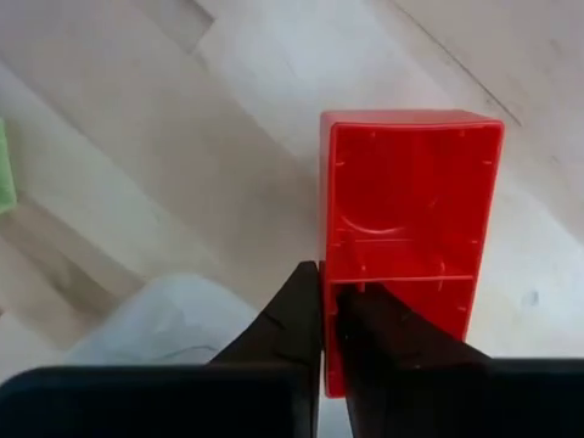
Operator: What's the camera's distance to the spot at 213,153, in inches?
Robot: approx. 4.9 inches
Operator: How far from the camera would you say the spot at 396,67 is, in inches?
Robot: approx. 4.3 inches
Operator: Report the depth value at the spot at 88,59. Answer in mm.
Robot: approx. 120 millimeters
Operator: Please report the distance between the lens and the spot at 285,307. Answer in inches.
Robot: approx. 3.0 inches
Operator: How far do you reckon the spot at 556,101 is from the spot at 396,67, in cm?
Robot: approx. 4.5 centimeters
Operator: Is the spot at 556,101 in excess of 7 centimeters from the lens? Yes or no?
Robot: yes
